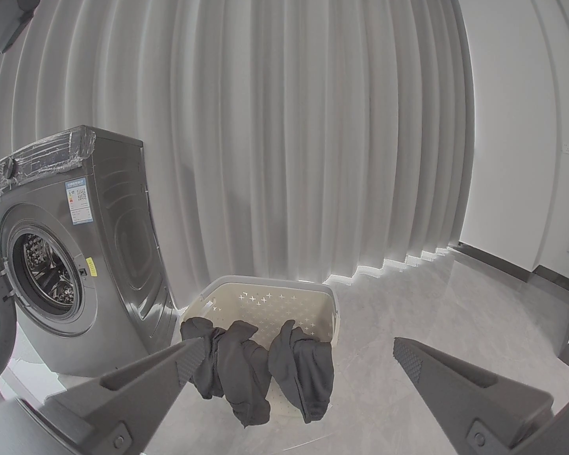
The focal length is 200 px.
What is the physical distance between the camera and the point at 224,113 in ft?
2.734

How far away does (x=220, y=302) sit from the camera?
61.5cm

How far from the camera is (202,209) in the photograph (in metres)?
0.870

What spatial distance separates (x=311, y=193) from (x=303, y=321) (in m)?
0.627

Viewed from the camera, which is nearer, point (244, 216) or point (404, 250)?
point (244, 216)

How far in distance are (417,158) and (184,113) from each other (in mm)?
1303

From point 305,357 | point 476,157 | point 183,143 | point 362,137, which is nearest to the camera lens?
point 305,357

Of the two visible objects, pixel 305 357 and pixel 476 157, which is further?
pixel 476 157

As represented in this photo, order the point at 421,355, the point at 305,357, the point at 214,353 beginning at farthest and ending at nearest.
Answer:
1. the point at 214,353
2. the point at 305,357
3. the point at 421,355

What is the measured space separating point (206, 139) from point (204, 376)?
2.791 feet

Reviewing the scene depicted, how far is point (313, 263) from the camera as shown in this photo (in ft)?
3.745

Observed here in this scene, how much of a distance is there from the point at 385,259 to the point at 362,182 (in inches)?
26.56

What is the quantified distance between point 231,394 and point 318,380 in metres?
0.186

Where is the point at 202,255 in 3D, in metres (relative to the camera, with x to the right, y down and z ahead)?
(-0.394, 0.131, 0.938)

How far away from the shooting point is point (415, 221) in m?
1.282

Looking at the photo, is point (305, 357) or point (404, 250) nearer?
point (305, 357)

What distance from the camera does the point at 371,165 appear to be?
107.8 cm

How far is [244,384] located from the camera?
34.9cm

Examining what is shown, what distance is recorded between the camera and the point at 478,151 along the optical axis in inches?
48.42

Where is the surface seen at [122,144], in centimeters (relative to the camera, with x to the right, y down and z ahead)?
(-53.8, -27.8, 55.3)

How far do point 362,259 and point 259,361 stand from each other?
1.073 m

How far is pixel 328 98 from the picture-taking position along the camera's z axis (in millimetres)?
875

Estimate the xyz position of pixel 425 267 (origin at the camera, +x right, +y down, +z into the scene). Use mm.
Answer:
(1062, 295, 1312)
